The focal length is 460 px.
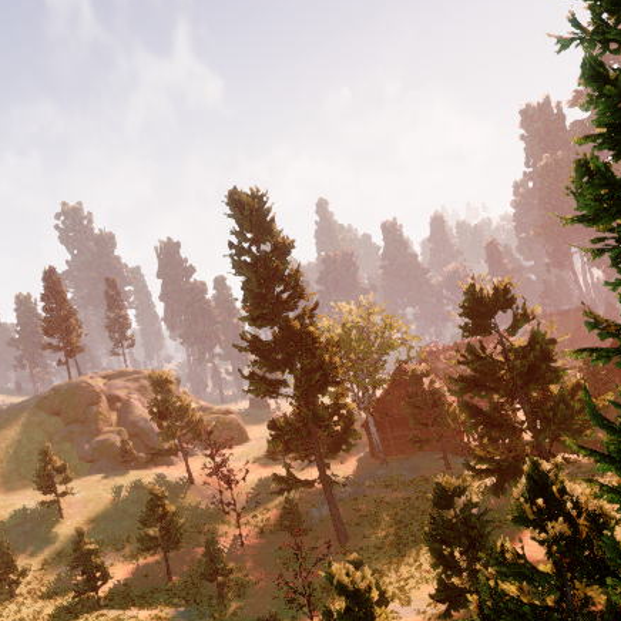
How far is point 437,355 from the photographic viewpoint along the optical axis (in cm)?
6046

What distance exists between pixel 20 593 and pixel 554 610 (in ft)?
106

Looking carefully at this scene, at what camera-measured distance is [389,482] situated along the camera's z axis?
3657 cm

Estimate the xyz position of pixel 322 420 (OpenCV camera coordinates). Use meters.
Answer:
(0.65, 7.05, 28.34)

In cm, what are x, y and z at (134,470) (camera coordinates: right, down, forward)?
(-1865, 1700, 4533)

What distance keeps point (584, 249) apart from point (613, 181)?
1.53 m

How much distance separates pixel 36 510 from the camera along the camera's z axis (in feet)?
117

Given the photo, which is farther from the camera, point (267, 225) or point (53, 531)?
point (53, 531)

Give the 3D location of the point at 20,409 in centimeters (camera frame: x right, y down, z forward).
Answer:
(-3443, 1180, 5034)

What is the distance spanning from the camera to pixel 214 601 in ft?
80.7

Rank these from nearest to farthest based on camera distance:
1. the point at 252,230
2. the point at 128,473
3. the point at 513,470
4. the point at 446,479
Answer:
the point at 446,479, the point at 513,470, the point at 252,230, the point at 128,473

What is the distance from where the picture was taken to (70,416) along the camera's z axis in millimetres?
48588

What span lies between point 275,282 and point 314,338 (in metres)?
4.66

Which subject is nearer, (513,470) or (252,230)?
(513,470)

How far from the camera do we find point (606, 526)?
7.61m

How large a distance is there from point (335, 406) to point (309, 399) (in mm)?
2605

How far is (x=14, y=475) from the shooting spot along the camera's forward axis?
42714 millimetres

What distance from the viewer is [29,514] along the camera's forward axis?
34637 mm

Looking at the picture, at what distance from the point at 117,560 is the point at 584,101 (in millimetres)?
36271

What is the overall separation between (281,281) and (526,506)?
76.3 feet

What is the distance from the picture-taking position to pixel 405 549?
2701 cm

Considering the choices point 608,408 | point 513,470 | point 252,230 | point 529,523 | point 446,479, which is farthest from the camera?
point 608,408

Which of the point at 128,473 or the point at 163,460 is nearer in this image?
the point at 128,473
